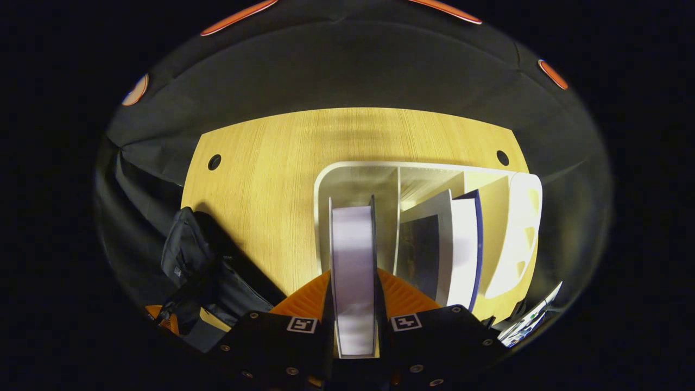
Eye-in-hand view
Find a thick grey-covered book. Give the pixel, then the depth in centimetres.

x=353, y=260, 12.7 centimeters

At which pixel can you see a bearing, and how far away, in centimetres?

can't see any bearing

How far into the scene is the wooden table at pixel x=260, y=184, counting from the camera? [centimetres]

about 35.2 centimeters

